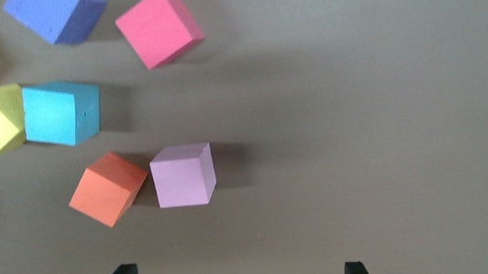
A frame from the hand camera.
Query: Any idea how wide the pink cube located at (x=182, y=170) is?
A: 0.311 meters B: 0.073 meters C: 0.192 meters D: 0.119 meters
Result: B
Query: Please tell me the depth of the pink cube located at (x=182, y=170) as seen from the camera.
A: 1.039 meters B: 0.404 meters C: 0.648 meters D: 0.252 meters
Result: B
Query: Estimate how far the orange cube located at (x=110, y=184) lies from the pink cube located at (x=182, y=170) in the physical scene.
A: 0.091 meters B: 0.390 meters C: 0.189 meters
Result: A
